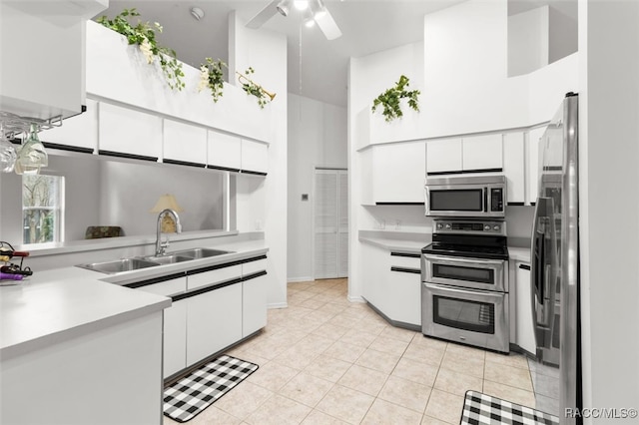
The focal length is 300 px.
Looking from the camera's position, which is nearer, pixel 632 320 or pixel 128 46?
pixel 632 320

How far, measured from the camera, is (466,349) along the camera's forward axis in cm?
283

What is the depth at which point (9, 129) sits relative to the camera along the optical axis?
117cm

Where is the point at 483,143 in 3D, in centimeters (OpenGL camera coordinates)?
(172, 73, -316)

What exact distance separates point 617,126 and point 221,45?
4.34 m

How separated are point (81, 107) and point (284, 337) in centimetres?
264

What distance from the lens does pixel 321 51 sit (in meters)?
4.19

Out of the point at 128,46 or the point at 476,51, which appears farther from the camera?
the point at 476,51

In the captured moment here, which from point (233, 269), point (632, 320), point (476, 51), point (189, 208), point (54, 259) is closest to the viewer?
point (632, 320)

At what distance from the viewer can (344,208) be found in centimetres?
588

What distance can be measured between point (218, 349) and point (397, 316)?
1.88 m

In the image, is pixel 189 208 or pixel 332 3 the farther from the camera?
pixel 189 208

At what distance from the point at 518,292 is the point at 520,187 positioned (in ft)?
3.39

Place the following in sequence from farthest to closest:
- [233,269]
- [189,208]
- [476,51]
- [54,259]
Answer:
[189,208], [476,51], [233,269], [54,259]

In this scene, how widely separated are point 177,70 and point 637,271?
3.03 meters

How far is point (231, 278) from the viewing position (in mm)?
2713

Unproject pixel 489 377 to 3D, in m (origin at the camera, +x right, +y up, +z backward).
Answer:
(1.34, -1.30, -2.38)

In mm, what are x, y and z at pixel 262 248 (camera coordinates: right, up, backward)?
(-585, -372, -3082)

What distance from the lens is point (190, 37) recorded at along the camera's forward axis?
384 cm

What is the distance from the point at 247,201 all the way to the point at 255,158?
0.57 meters

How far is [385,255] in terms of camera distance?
11.5ft

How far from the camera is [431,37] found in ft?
11.3

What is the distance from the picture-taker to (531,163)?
295cm
